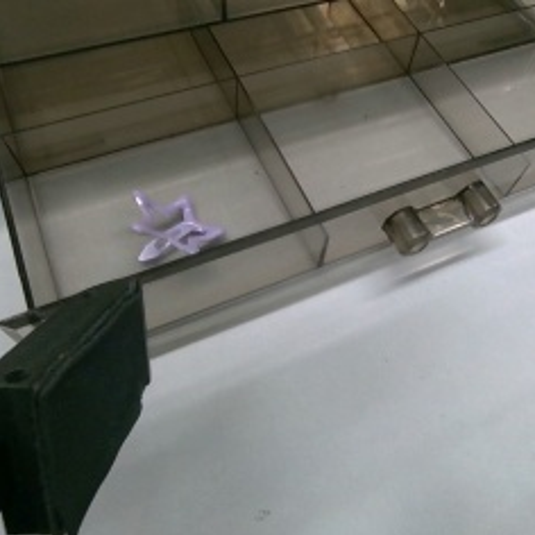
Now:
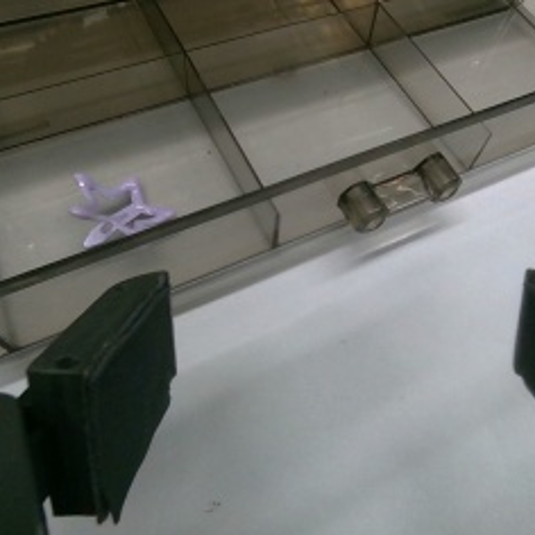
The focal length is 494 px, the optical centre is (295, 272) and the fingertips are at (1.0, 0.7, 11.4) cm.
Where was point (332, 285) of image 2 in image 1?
[375, 304]
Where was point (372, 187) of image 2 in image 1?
[416, 212]
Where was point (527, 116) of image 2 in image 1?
out of view
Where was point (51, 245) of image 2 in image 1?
[108, 258]
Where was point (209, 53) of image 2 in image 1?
[259, 78]
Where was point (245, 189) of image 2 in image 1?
[293, 210]
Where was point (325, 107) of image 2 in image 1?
[366, 131]
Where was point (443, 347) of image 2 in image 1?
[481, 367]
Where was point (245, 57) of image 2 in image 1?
[292, 82]
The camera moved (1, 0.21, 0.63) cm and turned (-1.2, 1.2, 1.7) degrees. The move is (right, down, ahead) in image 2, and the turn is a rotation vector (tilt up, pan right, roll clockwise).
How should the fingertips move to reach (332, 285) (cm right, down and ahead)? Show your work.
Match in image 1: (375, 304)
Lens distortion: small
With the camera's turn undone = (375, 304) rotated by (1.2, -1.2, -1.7) degrees = (365, 291)
Disparity in x = 365 - 332 = 33 px
Pixels from centre = 365 - 295 = 70 px
Depth = (focal length * move right - pixels from centre * move ahead) / disparity = (494 * 1 - 70 * 0.63) / 33 = (494 - 44.1) / 33 = 449.9 / 33 = 13.6 cm
Right of the camera = (x - centre x) * depth / focal length = (332 - 295) * 13.6 / 494 = 1.0 cm
Down from the camera = (y - centre y) * depth / focal length = (285 - 272) * 13.6 / 494 = 0.4 cm
Offset = (right, down, depth) - fingertips = (1.0, 0.4, 13.6) - (1.0, 0.7, 11.4) = (0.0, -0.3, 2.2) cm
Between the fingers? no
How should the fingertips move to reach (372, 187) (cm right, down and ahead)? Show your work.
Match in image 1: (416, 212)
Lens distortion: small
With the camera's turn undone = (416, 212) rotated by (1.2, -1.2, -1.7) degrees = (403, 198)
Disparity in x = 403 - 372 = 31 px
Pixels from centre = 403 - 295 = 108 px
Depth = (focal length * move right - pixels from centre * move ahead) / disparity = (494 * 1 - 108 * 0.63) / 31 = (494 - 68.04) / 31 = 425.96 / 31 = 13.7 cm
Right of the camera = (x - centre x) * depth / focal length = (372 - 295) * 13.7 / 494 = 2.1 cm
Down from the camera = (y - centre y) * depth / focal length = (187 - 272) * 13.7 / 494 = -2.4 cm
Offset = (right, down, depth) - fingertips = (2.1, -2.4, 13.7) - (1.0, 0.7, 11.4) = (1.1, -3.1, 2.3) cm
Between the fingers? no
